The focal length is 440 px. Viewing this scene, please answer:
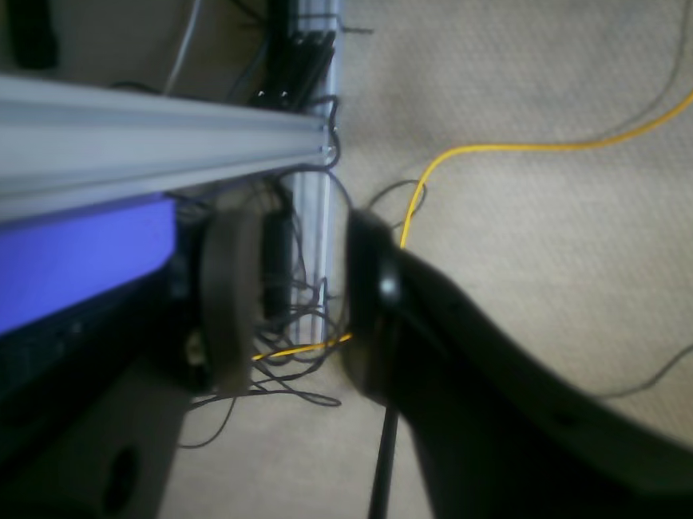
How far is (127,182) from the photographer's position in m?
0.28

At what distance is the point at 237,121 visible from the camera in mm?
436

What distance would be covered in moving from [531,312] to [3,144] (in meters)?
0.84

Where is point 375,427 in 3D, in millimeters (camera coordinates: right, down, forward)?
(61, 369, 967)

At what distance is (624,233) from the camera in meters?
0.79

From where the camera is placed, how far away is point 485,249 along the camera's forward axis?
2.730 ft

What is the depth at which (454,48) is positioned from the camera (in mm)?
754

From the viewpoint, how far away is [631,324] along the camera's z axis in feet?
2.71

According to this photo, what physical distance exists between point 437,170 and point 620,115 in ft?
0.94

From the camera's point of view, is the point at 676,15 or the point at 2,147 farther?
the point at 676,15

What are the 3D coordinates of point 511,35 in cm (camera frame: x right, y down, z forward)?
(26.1, -36.0, 73.7)

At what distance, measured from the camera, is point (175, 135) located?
0.33 m

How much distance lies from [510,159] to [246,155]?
50.8 cm

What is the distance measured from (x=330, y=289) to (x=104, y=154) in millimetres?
634

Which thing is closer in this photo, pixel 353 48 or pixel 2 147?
pixel 2 147

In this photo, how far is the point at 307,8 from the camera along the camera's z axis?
74.4 centimetres
